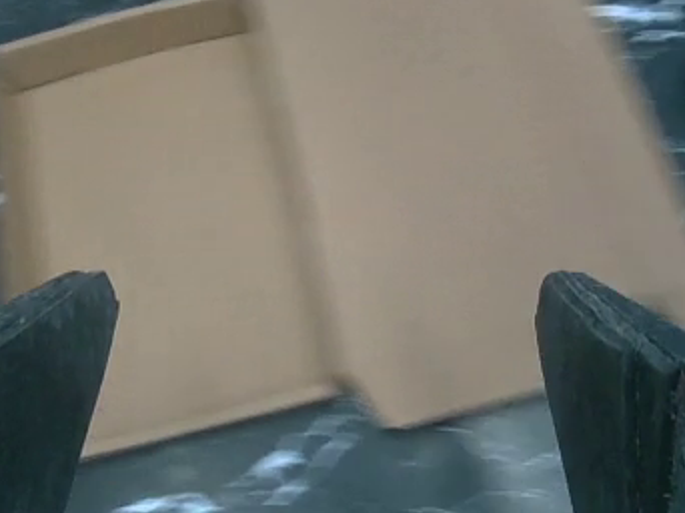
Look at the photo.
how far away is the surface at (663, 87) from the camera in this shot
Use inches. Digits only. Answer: 14.9
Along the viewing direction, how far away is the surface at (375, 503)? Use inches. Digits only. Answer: 13.5
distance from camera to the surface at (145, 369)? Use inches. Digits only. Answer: 14.4
